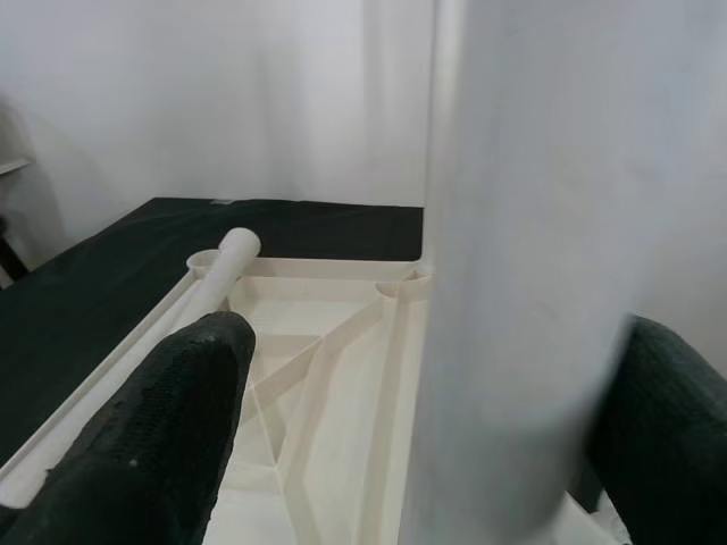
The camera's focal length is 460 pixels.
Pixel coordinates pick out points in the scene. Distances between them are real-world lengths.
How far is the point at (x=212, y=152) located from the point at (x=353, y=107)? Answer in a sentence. The point at (x=212, y=152) and the point at (x=353, y=107) sit about 0.276 metres from each other.
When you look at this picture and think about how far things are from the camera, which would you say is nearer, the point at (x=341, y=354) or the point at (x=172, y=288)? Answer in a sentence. For the point at (x=341, y=354) versus the point at (x=172, y=288), closer to the camera is the point at (x=341, y=354).
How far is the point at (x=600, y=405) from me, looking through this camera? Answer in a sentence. The camera sees the point at (x=600, y=405) at a depth of 0.077 metres.
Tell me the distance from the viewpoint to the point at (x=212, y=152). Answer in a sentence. From the viewpoint of this photo, the point at (x=212, y=152) is 0.850 metres away.
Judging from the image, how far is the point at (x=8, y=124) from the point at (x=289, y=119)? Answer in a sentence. The actual distance between the point at (x=8, y=124) and the point at (x=289, y=119) is close to 0.510 metres.
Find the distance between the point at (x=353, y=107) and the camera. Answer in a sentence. The z-distance from the camera to the point at (x=353, y=107) is 0.799 metres.
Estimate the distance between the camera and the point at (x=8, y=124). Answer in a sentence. Measured from the camera, the point at (x=8, y=124) is 0.824 metres away.
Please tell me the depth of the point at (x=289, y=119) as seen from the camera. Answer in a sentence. From where the picture was taken, the point at (x=289, y=119) is about 0.818 metres away.
